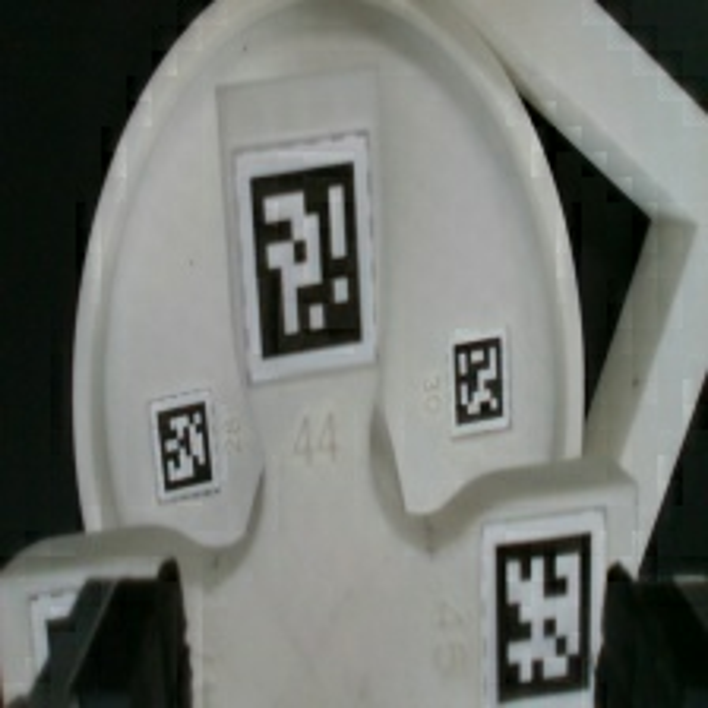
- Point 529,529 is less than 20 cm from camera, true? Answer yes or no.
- yes
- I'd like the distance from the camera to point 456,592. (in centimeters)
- 10.3 cm
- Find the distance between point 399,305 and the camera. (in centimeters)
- 20.9 cm
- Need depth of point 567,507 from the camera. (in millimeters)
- 104 mm
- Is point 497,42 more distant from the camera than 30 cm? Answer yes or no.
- no
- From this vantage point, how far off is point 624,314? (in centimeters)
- 21.1 cm
